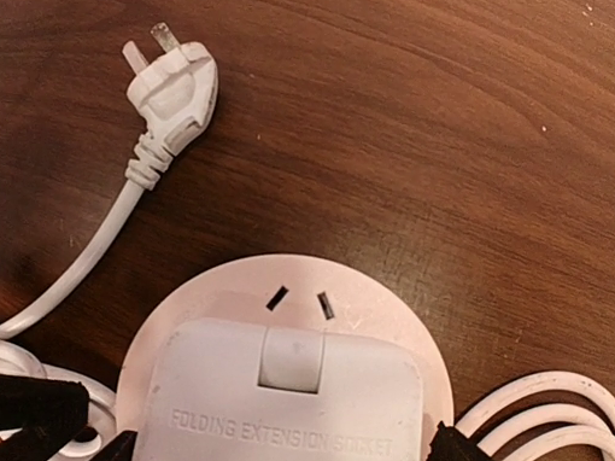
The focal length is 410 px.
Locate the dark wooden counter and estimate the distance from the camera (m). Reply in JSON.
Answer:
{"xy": [433, 95], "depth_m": 0.158}

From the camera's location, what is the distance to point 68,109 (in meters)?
0.160

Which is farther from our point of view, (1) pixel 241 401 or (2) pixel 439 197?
(2) pixel 439 197

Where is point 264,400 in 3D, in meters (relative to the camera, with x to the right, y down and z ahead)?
(-0.009, 0.038, 0.086)

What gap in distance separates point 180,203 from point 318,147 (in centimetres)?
5.7

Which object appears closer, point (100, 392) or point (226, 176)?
point (100, 392)

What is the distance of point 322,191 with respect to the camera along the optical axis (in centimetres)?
15.0

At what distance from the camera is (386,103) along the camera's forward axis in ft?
0.517

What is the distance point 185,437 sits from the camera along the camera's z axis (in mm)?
80

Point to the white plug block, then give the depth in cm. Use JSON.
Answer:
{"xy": [276, 421], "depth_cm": 8.3}

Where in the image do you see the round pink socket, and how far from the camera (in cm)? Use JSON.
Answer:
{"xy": [373, 301], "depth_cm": 11.2}

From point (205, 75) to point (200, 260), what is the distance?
2.64 inches

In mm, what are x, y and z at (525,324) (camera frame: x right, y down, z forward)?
(84, 35, 139)

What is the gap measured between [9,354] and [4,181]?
8.3 centimetres

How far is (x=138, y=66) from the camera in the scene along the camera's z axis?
132 millimetres

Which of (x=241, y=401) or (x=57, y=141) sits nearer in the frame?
(x=241, y=401)

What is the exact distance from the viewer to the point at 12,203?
0.151 m

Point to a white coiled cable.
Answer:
(567, 435)

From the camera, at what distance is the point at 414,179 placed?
15.1cm

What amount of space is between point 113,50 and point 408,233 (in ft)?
0.510

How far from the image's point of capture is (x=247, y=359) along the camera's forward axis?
91 millimetres
